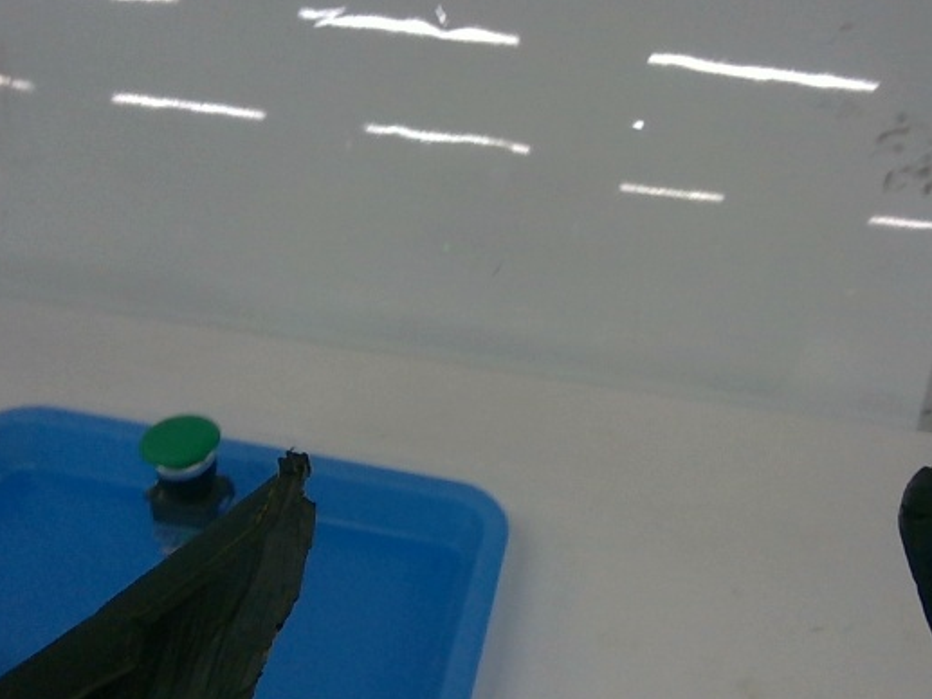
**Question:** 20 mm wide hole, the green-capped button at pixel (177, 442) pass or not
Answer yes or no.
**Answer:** No

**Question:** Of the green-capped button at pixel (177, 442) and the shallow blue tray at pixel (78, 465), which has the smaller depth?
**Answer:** The green-capped button

